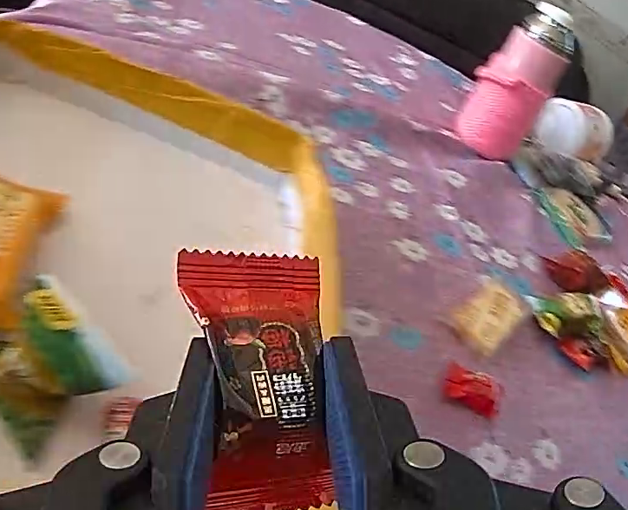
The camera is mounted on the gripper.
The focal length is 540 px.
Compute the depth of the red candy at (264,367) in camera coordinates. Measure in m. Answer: 0.118 m.
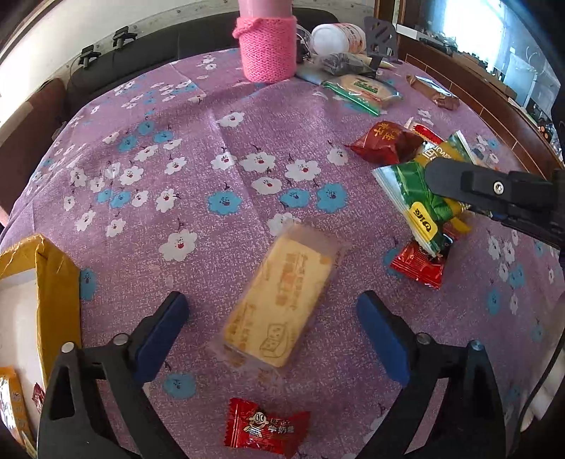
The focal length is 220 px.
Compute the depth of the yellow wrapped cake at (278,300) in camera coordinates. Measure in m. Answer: 0.103 m.
